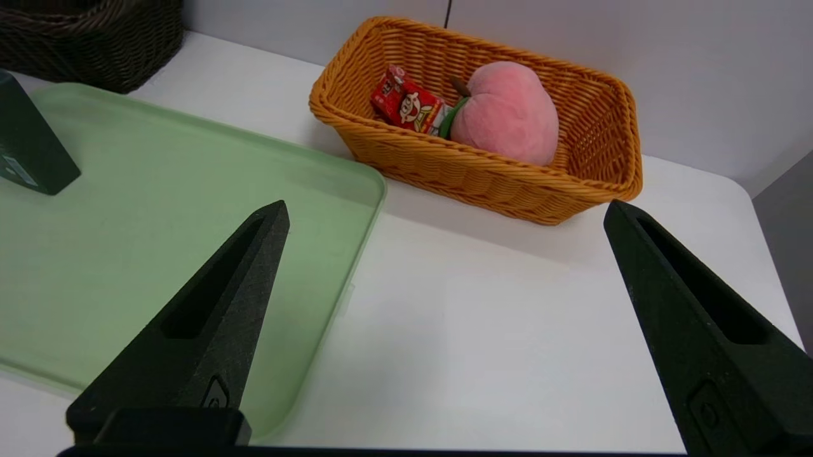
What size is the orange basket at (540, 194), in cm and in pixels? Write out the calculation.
True size ~ 29.0 cm
Opposite edges: (317, 79), (640, 166)
Apparent size = sqrt((640 - 317)**2 + (166 - 79)**2) = 335 px
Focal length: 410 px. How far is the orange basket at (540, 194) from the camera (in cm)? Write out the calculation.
Depth = focal length * true size / apparent size = 410 * 29.0 / 335 = 35.5 cm
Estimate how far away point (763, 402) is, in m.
0.061
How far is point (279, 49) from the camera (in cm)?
52.9
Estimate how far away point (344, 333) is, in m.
0.318
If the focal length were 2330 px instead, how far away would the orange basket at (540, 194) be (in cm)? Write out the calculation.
Depth = focal length * true size / apparent size = 2330 * 29.0 / 335 = 201.7 cm
